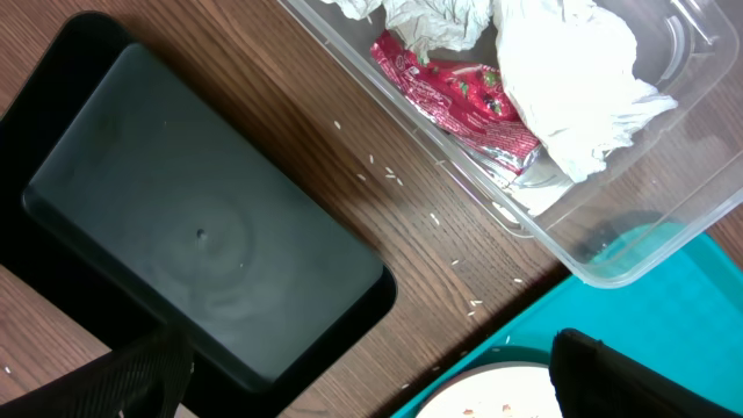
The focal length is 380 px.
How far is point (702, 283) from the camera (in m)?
0.28
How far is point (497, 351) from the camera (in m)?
0.30
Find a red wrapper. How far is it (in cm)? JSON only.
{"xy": [453, 88], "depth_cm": 23.5}
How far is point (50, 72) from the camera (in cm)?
24.9
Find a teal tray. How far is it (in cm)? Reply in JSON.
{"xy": [666, 319], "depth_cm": 29.1}
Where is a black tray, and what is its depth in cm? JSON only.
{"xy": [114, 314], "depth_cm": 29.7}
